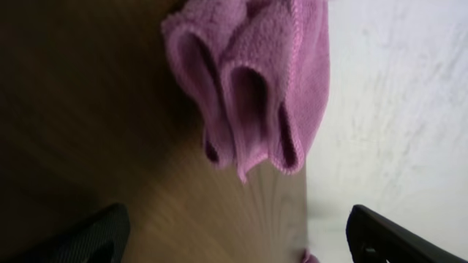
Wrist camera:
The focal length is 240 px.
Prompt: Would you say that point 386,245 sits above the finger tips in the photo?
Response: No

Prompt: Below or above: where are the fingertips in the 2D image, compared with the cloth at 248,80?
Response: Below

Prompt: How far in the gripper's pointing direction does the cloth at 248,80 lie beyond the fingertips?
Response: 3.8 centimetres

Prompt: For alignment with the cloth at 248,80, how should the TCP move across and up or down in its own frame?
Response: 0.7 centimetres right / 4.5 centimetres up

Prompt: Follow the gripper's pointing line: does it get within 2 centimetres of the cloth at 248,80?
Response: No

